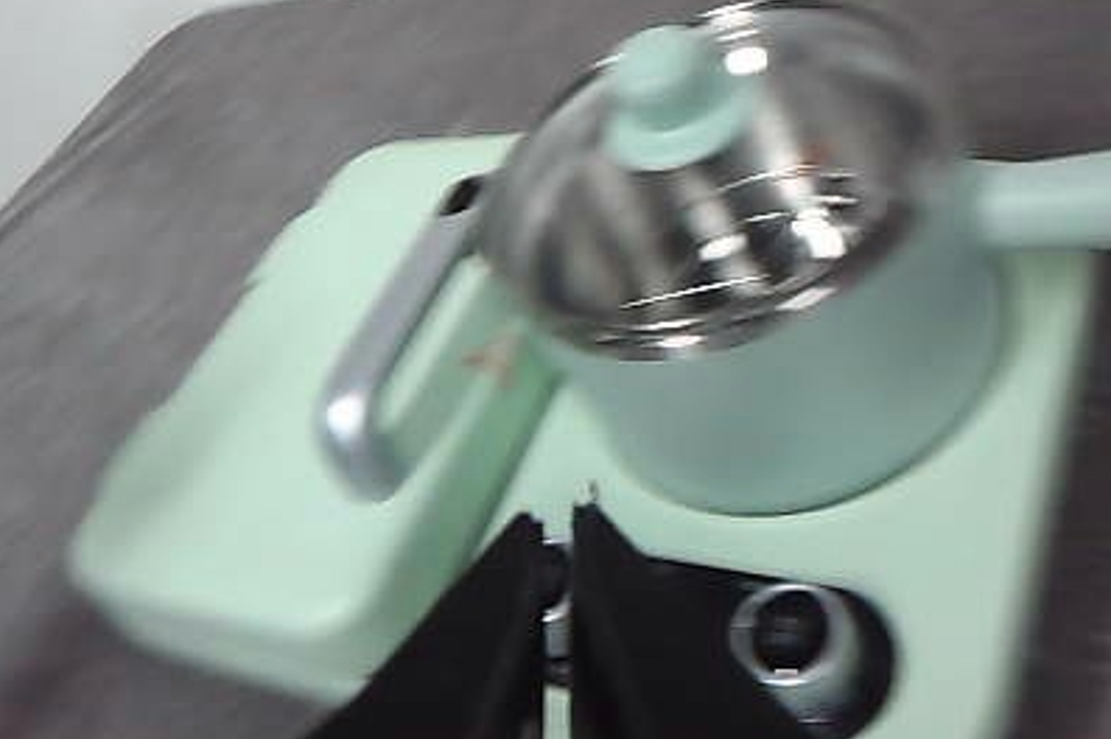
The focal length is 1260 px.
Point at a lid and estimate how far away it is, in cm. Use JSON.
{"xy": [717, 177], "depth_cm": 39.5}
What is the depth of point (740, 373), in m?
0.363
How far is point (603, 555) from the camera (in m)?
0.109
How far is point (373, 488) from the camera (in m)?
0.436
